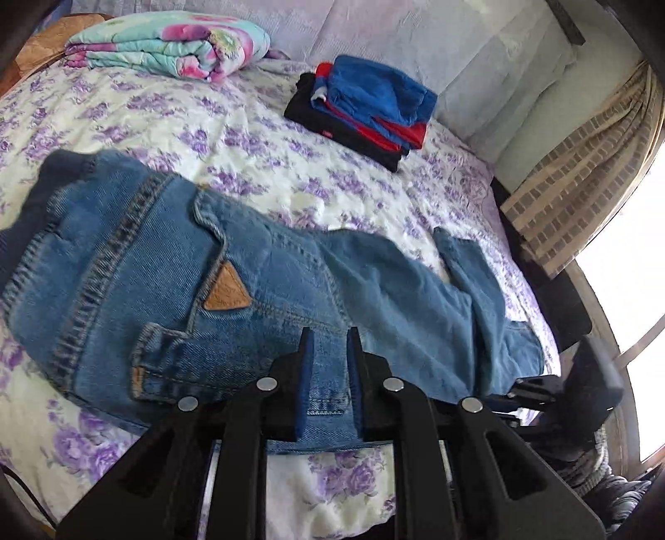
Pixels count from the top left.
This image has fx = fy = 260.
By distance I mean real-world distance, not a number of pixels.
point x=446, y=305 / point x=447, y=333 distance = 3 centimeters
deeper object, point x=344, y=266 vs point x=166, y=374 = point x=344, y=266
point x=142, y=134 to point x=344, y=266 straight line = 24 centimeters
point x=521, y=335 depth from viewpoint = 36 centimeters
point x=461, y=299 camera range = 25 centimeters
